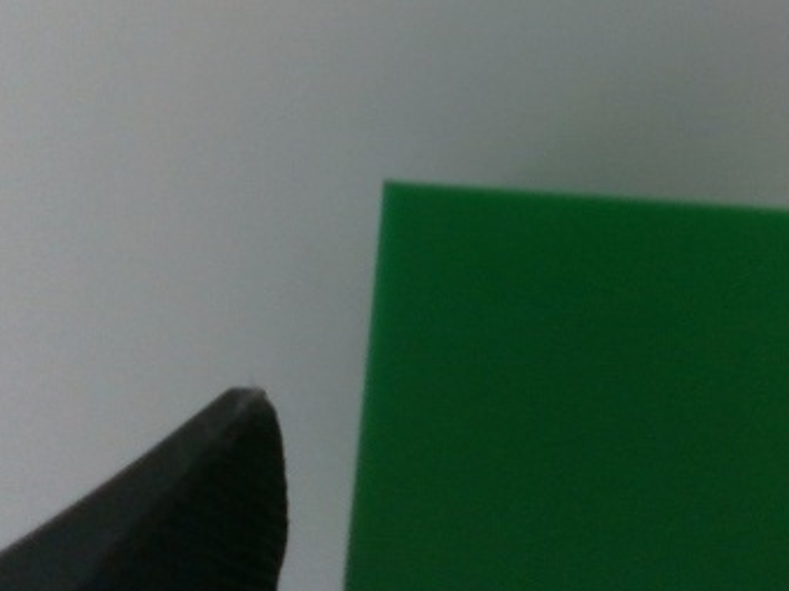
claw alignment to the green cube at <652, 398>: right 0.1 inches / up 0.7 inches
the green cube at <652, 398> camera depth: 3.9 inches
